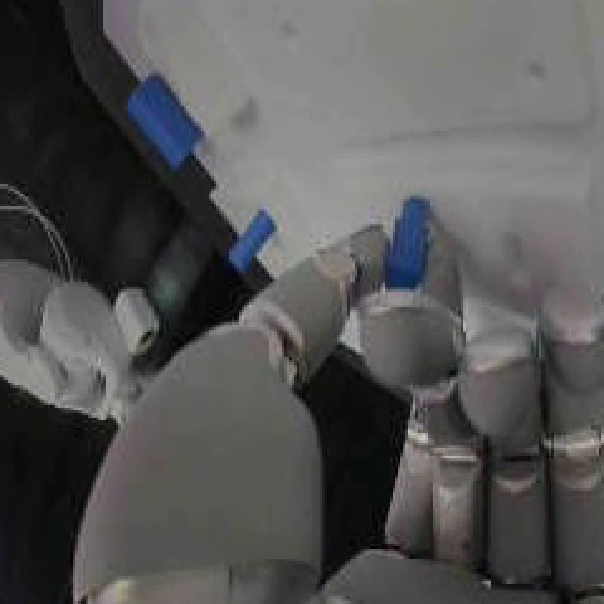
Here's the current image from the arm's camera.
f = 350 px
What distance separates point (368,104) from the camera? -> Roughly 110 mm.
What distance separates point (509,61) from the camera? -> The camera is 63 mm from point (509,61).
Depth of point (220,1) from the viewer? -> 130 mm.
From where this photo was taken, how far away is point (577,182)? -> 69 mm or so.
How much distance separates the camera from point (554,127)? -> Its depth is about 69 mm.
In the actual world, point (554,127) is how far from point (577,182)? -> Straight line: 13 mm.
